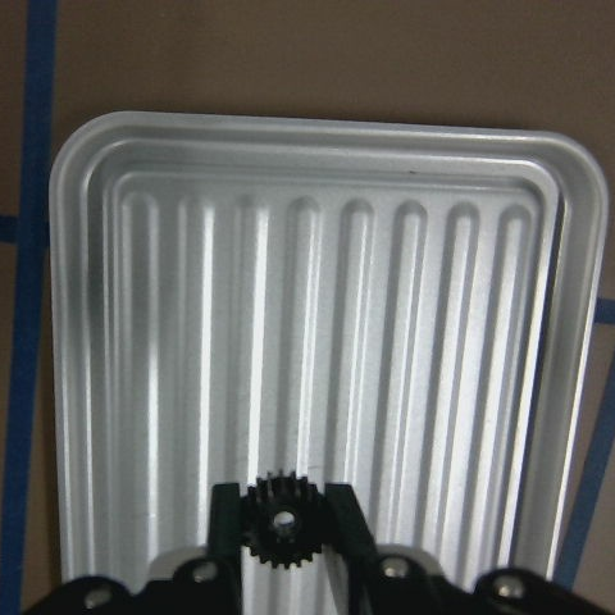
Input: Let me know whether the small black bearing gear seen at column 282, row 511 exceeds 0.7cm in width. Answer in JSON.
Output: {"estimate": true}
